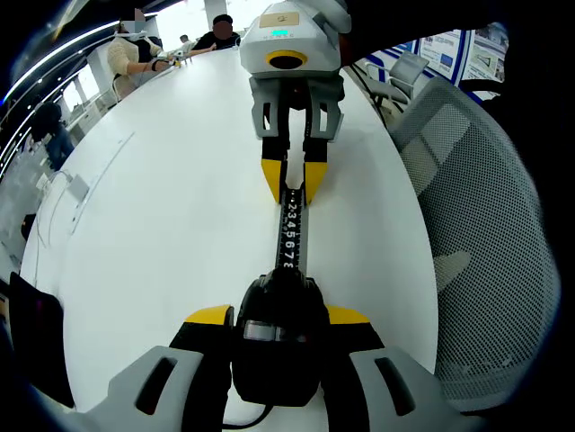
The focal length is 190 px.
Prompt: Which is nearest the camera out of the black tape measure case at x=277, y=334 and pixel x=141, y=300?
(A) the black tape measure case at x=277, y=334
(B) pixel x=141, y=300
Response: A

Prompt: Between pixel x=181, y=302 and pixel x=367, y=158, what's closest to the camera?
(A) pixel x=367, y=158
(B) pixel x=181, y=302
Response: B

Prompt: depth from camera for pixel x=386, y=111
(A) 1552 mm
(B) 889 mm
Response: A

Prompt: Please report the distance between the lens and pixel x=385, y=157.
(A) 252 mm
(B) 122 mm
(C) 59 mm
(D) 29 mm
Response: A

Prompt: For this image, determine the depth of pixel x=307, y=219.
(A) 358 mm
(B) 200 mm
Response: B

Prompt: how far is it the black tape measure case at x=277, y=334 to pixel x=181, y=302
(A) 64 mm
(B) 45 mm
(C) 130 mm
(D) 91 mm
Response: C

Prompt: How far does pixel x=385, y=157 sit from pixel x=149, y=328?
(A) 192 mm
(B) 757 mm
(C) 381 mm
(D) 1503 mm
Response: C

